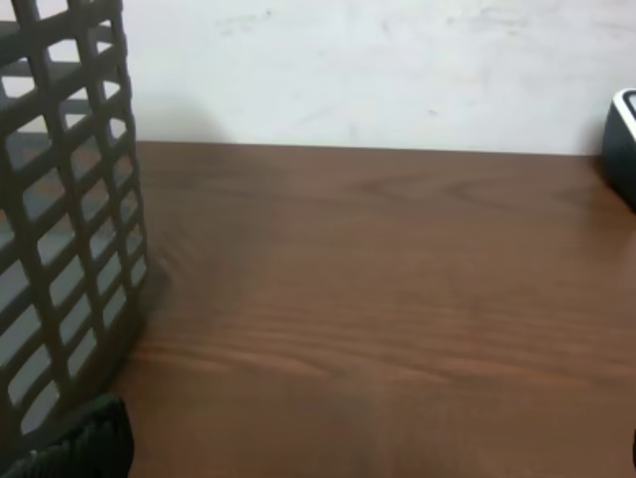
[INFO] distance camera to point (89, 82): 25 centimeters
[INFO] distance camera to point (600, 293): 37 centimeters
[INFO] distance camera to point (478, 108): 58 centimeters
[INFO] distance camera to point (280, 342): 34 centimeters
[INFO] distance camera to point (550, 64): 54 centimeters
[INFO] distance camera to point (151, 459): 28 centimeters
